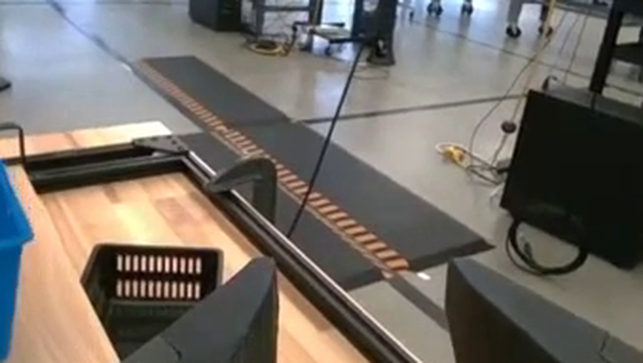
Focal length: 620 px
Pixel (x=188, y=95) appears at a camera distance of 141 in.
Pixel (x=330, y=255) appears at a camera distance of 88 in.
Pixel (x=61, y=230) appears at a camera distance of 26 in.
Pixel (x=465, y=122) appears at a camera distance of 148 in.
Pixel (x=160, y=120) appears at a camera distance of 126 in.
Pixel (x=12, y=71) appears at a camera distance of 143 in.
